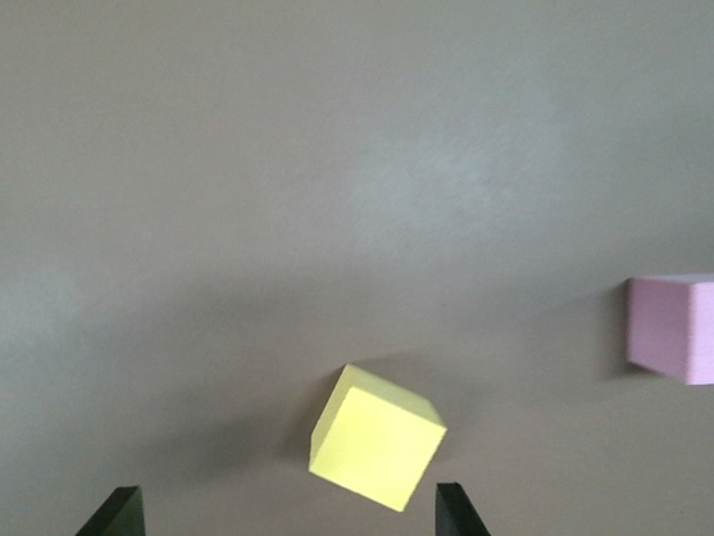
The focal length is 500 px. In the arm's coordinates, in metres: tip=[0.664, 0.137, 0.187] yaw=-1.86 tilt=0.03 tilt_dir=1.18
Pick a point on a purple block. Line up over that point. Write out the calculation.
Purple block: at (678, 313)
Spot straight below the gripper: (315, 364)
Offset right in the picture ≈ 0.221 m
Offset up in the picture ≈ 0.039 m
Picture right, in the arm's axes = (cos(yaw), sin(yaw)) = (cos(-1.86), sin(-1.86)) = (-0.285, -0.958)
Picture up, in the arm's axes = (-sin(yaw), cos(yaw)) = (0.958, -0.285)
Move = offset right · picture right + offset up · picture up = 0.221 · (-0.285, -0.958) + 0.039 · (0.958, -0.285) = (-0.026, -0.223) m
Goal = tip + move = (0.664, 0.137) + (-0.026, -0.223) = (0.638, -0.086) m
Distance to move = √((-0.026)² + (-0.223)²) = 0.225 m
Already lined up (within 0.02 m)? 0.225 ≥ 0.02, so no
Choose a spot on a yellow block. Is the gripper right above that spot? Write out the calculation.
Yellow block: at (377, 436)
Spot straight below the gripper: (315, 364)
Offset right in the picture ≈ 0.039 m
Offset up in the picture ≈ -0.031 m
Picture right, in the arm's axes = (cos(yaw), sin(yaw)) = (cos(-1.86), sin(-1.86)) = (-0.285, -0.958)
Picture up, in the arm's axes = (-sin(yaw), cos(yaw)) = (0.958, -0.285)
Move = offset right · picture right + offset up · picture up = 0.039 · (-0.285, -0.958) + (-0.031) · (0.958, -0.285) = (-0.041, -0.029) m
Goal = tip + move = (0.664, 0.137) + (-0.041, -0.029) = (0.623, 0.108) m
Distance to move = √((-0.041)² + (-0.029)²) = 0.050 m
Lined up (within 0.02 m)? 0.050 ≥ 0.02, so no
